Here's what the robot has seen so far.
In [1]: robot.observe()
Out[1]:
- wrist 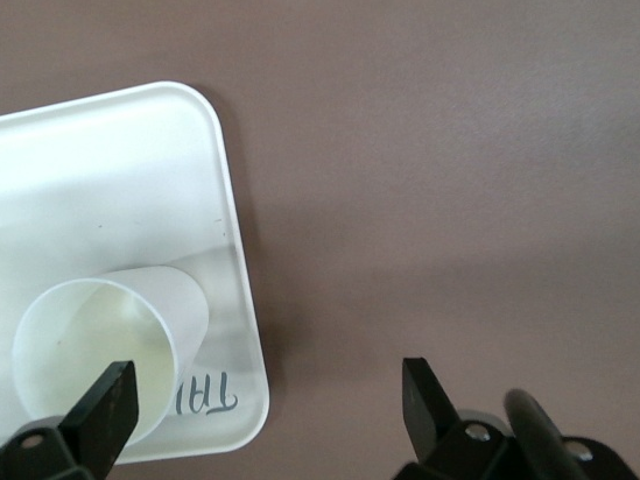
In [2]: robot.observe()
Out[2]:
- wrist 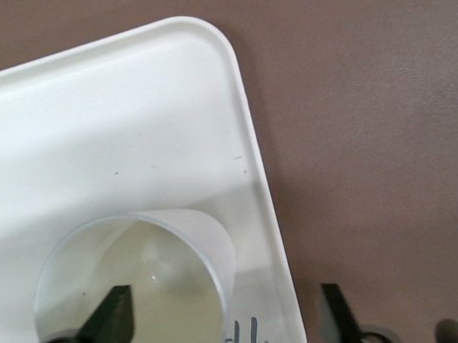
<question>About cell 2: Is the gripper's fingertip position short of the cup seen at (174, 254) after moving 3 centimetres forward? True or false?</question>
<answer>true</answer>
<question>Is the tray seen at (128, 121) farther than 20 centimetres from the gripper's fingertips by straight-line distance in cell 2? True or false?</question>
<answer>false</answer>
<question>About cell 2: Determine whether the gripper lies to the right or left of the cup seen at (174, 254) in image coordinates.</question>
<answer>right</answer>
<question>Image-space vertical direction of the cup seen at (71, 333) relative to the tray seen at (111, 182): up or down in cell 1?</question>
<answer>down</answer>
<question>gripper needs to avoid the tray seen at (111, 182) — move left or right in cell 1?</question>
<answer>right</answer>
